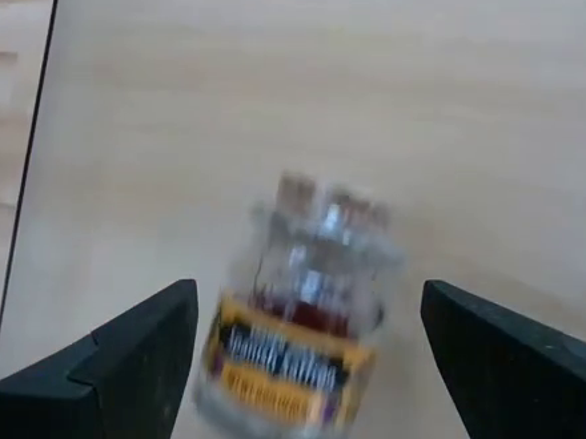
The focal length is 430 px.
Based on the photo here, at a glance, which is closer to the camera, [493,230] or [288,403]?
[288,403]

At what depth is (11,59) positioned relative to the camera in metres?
0.366

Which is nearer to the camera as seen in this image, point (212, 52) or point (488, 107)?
point (488, 107)

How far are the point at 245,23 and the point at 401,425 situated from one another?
0.132 m

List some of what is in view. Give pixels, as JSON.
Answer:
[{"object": "clear glass jar", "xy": [301, 321]}]

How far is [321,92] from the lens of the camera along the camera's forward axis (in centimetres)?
13.4

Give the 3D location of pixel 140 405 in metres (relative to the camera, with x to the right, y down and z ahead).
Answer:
(-0.026, 0.031, 0.070)

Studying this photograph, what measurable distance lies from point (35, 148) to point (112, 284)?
2.54 inches

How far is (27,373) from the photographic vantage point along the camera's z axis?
0.059m

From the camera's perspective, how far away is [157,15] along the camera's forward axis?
0.151 meters

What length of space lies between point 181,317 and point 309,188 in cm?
6.0

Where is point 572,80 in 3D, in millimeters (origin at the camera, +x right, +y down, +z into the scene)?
(73, -36, 116)

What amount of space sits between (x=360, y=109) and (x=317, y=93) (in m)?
0.014

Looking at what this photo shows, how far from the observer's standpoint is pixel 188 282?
0.102 meters

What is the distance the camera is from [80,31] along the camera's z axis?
0.528 feet

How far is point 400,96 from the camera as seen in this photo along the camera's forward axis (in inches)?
5.02

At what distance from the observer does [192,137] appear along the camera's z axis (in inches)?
5.70

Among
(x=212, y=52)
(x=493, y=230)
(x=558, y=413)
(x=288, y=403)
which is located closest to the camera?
(x=558, y=413)
